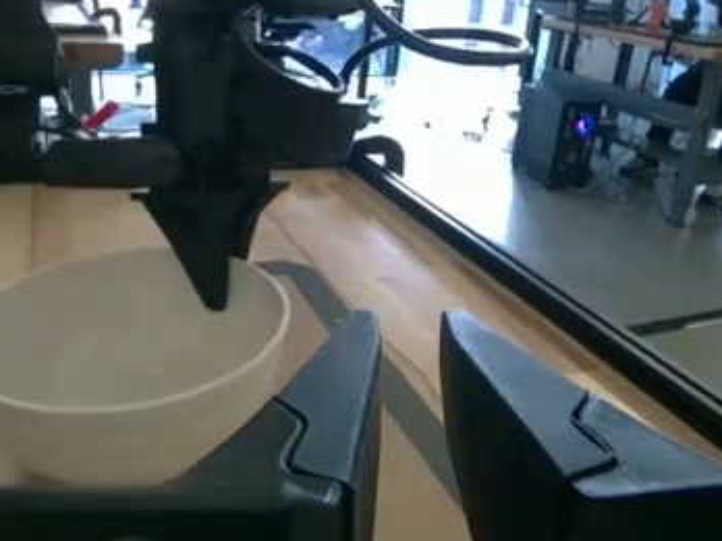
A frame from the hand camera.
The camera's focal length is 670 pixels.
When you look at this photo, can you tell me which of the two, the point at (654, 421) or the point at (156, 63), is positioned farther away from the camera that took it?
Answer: It would be the point at (654, 421).
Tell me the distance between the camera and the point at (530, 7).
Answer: Close to 13.4 ft.
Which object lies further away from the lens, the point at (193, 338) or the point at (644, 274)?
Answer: The point at (644, 274), it's more distant.
